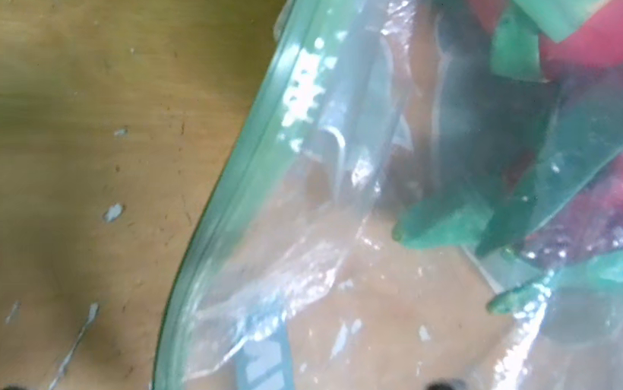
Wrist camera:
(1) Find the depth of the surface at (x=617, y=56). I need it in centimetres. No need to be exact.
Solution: The camera is 18 cm from the surface at (x=617, y=56).
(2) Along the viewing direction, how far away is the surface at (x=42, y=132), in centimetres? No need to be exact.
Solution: Maybe 14 cm.
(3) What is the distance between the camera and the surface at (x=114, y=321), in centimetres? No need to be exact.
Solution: It's about 16 cm away.
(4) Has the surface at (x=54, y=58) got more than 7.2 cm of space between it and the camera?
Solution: Yes.
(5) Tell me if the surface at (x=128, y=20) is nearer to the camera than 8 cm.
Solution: No.
